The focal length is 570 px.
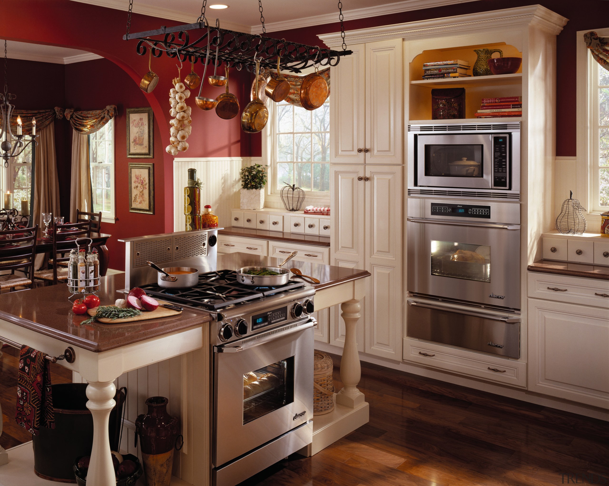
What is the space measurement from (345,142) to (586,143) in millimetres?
1654

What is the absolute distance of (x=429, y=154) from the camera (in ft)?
12.9

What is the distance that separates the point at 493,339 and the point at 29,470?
277cm

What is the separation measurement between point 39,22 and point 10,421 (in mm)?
2778

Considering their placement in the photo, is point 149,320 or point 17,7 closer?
point 149,320

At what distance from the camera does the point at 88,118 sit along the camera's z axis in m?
7.00

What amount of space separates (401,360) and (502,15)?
95.1 inches

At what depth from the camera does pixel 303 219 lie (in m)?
5.00

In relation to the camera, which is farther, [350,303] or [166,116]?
[166,116]

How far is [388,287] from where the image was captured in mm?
4207

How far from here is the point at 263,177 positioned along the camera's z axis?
5.55 meters

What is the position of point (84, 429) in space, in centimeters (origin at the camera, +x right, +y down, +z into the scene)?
(-95, 80, 248)

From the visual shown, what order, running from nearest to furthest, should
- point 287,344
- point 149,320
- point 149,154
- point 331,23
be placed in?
1. point 149,320
2. point 287,344
3. point 331,23
4. point 149,154

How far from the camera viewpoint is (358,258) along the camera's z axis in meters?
4.33

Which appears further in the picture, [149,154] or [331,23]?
[149,154]

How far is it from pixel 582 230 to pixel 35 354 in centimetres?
331

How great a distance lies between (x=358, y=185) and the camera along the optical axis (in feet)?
14.0

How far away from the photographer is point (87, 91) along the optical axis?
23.5ft

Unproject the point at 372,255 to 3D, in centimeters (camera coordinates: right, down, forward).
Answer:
(51, 10, 426)

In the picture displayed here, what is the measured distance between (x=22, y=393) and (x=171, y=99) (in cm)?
248

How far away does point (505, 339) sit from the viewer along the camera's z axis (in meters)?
3.71

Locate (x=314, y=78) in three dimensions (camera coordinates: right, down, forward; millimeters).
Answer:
(47, -807, 2820)

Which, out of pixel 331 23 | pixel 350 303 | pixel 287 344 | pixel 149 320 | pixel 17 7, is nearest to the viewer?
pixel 149 320
